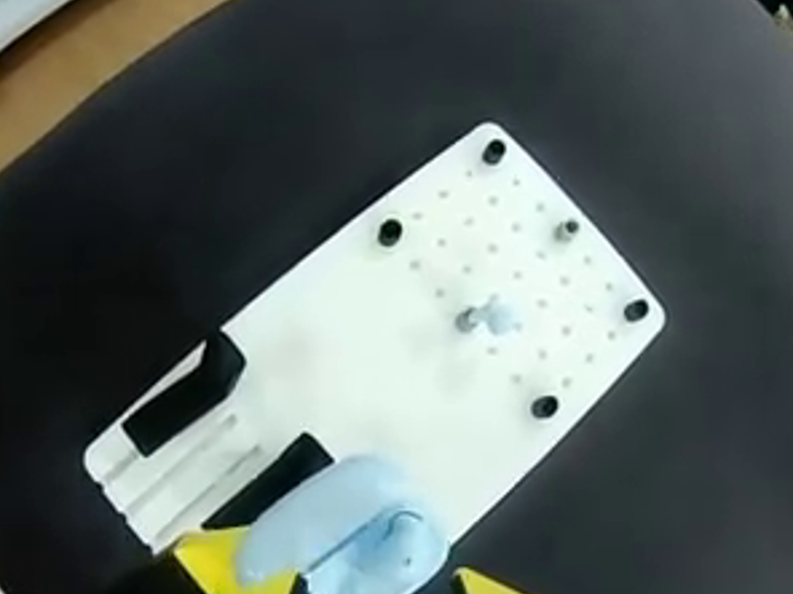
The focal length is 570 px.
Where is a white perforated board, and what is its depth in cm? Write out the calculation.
Pixel: (360, 359)
Opposite edges: (284, 279), (482, 518)
Apparent size = √((482 − 284)² + (518 − 279)²) = 310 px
True size ≈ 15.9 cm
Distance = focal length × true size / apparent size = 570 × 15.9 / 310 = 29.2 cm
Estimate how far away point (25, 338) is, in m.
0.268
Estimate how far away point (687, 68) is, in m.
0.351
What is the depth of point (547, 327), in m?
0.299
